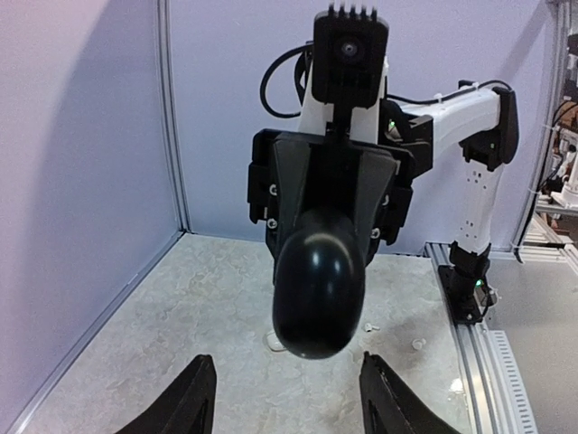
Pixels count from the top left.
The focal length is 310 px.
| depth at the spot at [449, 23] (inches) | 21.7 |
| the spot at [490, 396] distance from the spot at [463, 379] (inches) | 2.4 |
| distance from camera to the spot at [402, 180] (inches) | 7.1 |
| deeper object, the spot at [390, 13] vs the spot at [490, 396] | spot at [390, 13] |
